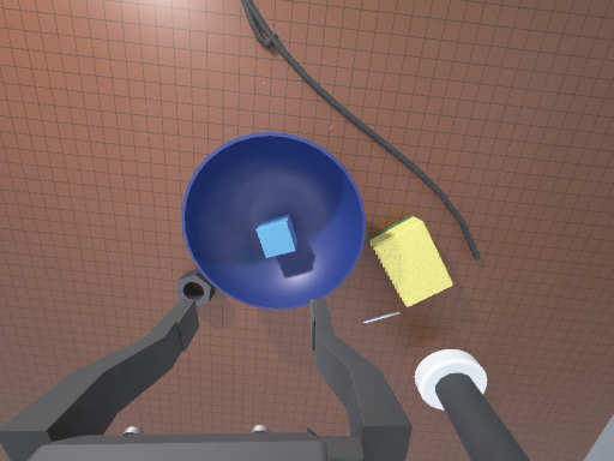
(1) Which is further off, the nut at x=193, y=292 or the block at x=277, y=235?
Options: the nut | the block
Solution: the nut
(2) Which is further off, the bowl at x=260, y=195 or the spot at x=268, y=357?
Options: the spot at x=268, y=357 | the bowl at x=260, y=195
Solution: the spot at x=268, y=357
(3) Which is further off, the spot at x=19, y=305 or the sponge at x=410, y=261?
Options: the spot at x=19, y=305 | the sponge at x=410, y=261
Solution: the spot at x=19, y=305
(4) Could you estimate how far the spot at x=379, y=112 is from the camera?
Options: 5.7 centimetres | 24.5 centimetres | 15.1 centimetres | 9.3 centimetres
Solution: 24.5 centimetres
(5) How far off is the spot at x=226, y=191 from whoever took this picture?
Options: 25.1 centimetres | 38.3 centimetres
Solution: 25.1 centimetres
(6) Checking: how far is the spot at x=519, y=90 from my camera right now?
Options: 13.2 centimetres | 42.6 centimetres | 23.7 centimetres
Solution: 23.7 centimetres
